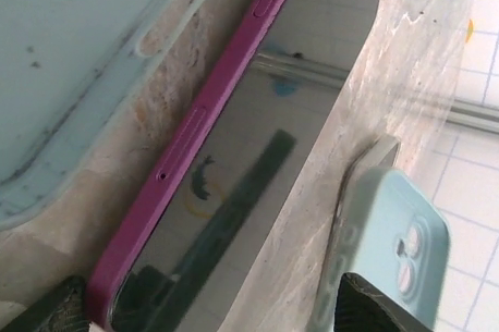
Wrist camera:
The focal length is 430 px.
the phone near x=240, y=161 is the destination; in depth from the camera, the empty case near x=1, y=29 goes farther
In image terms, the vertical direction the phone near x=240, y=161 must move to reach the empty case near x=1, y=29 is up.
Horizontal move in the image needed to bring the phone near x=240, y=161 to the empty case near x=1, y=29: left.
